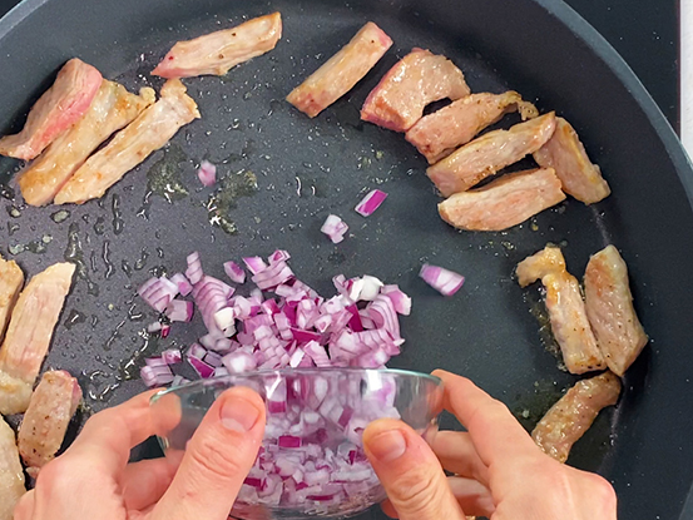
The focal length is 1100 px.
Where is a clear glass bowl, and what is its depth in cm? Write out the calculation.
Position in the image: (313, 435)
Edge pixels: (163, 447), (436, 414)
Size in the image = √((436 - 163)² + (447 - 414)²) = 275 px
True size ≈ 10.9 cm
Depth = focal length × true size / size in the image = 1100 × 10.9 / 275 = 43.6 cm
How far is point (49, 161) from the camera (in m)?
0.55
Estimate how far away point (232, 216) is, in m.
0.55
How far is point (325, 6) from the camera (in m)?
0.56
